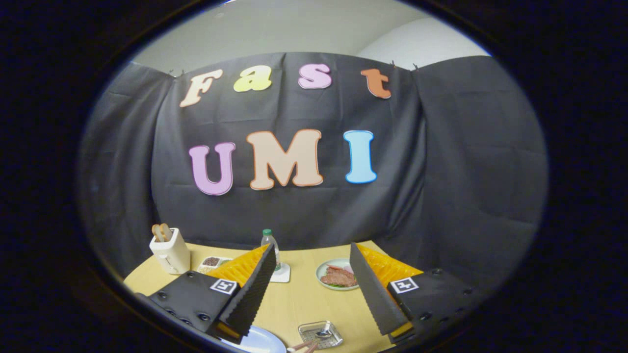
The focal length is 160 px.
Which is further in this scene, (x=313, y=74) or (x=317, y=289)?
(x=313, y=74)

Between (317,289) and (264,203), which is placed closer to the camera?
(317,289)

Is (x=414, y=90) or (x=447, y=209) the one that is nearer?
(x=447, y=209)

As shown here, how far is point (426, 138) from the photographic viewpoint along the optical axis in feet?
2.980

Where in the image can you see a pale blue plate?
(267,341)

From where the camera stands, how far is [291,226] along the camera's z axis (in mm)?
789

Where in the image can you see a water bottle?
(267, 239)

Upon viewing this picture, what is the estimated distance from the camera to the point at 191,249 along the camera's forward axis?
579mm

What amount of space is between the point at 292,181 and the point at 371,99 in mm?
746

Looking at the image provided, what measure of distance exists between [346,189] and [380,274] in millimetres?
758

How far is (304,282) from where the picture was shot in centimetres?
49.1

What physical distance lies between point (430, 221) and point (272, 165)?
1055 mm

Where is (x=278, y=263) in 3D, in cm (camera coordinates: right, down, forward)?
(-15.6, 37.1, 55.7)

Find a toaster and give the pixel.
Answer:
[169,250]

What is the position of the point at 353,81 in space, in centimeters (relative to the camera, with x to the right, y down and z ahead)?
(22.5, -73.8, 80.3)

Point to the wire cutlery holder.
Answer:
(319, 335)

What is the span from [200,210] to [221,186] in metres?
0.212

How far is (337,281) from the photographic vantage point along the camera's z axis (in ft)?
1.539

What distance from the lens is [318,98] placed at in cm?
77.4

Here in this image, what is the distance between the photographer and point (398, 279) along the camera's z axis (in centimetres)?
7.3

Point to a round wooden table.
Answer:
(299,304)

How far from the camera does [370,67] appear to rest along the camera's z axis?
827 mm
